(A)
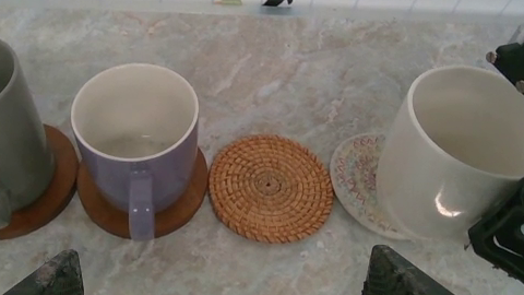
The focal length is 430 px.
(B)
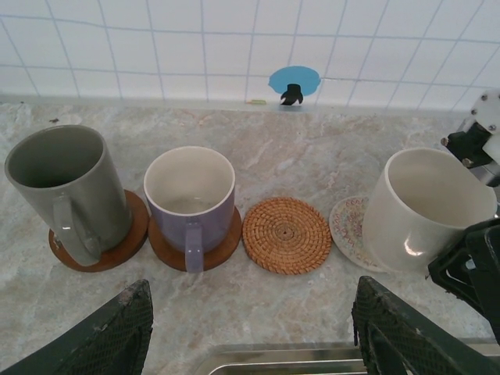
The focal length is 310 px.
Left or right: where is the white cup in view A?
Right
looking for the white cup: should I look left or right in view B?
Right
